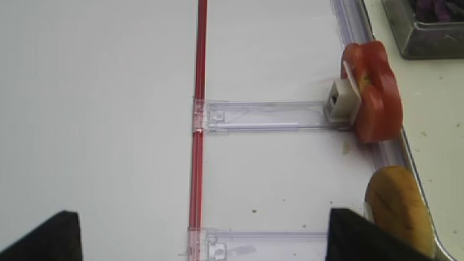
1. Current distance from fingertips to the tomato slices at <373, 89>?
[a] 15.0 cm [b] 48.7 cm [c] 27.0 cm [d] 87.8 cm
c
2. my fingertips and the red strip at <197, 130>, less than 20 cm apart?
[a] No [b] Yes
a
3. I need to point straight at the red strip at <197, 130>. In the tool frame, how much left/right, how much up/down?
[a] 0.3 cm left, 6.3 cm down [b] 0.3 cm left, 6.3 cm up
a
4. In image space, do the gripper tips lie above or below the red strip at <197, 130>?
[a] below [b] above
a
